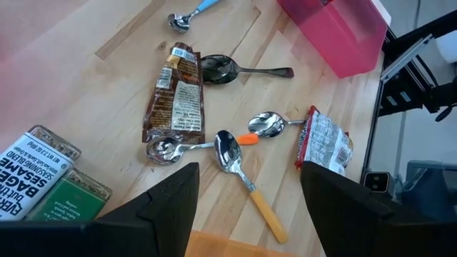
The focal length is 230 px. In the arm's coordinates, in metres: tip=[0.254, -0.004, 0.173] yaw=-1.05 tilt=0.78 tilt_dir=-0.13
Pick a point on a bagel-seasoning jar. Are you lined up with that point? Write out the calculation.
Bagel-seasoning jar: at (32, 168)
Going straight down, the gripper lands at: (155, 180)
Offset right in the image ~ -0.107 m
Offset up in the image ~ 0.006 m
Image right, in the arm's axes = (cos(yaw), sin(yaw)) = (cos(-1.05), sin(-1.05)) = (0.498, -0.867)
Image up, in the arm's axes = (-sin(yaw), cos(yaw)) = (0.867, 0.498)
Move = offset right * image right + offset up * image up = -0.107 * (0.498, -0.867) + 0.006 * (0.867, 0.498) = (-0.048, 0.096) m
Goal = tip + move = (0.254, -0.004) + (-0.048, 0.096) = (0.206, 0.092) m
Distance to move = sqrt((-0.048)**2 + 0.096**2) = 0.107 m
Lined up (within 0.02 m)? 0.107 >= 0.02, so no
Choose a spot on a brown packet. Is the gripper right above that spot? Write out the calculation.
Brown packet: at (175, 93)
Going straight down, the gripper lands at: (155, 180)
Offset right in the image ~ 0.011 m
Offset up in the image ~ 0.106 m
Image right, in the arm's axes = (cos(yaw), sin(yaw)) = (cos(-1.05), sin(-1.05)) = (0.498, -0.867)
Image up, in the arm's axes = (-sin(yaw), cos(yaw)) = (0.867, 0.498)
Move = offset right * image right + offset up * image up = 0.011 * (0.498, -0.867) + 0.106 * (0.867, 0.498) = (0.097, 0.043) m
Goal = tip + move = (0.254, -0.004) + (0.097, 0.043) = (0.351, 0.039) m
Distance to move = sqrt(0.097**2 + 0.043**2) = 0.106 m
Lined up (within 0.02 m)? 0.106 >= 0.02, so no
